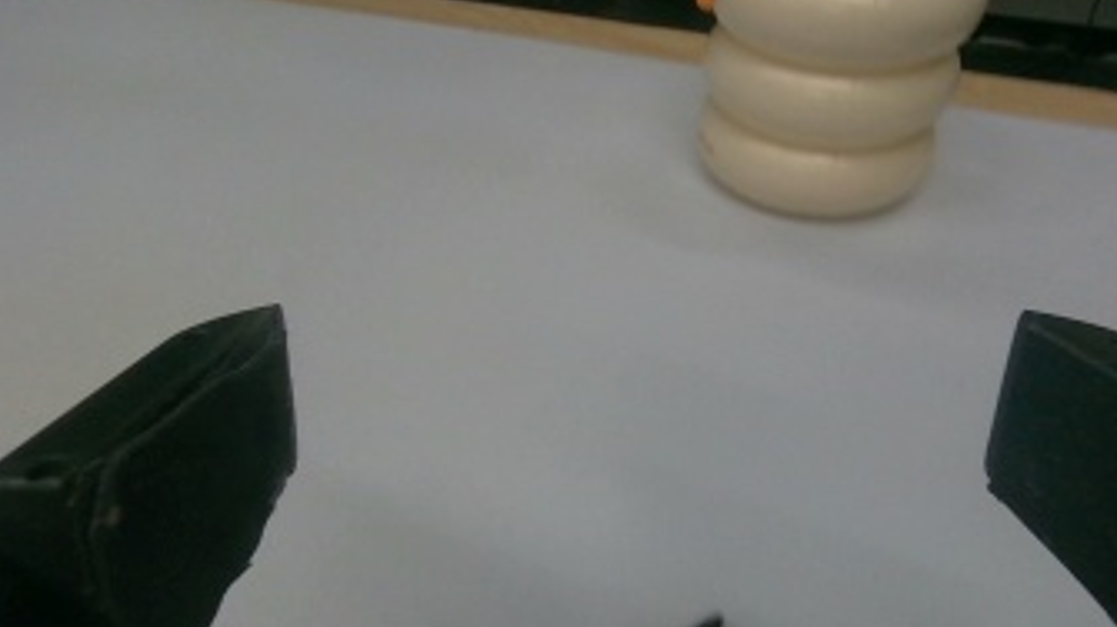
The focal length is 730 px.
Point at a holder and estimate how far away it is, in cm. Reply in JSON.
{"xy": [841, 58], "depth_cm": 25.9}
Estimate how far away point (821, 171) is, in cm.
28.8
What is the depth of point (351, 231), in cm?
31.1
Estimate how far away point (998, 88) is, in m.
0.444
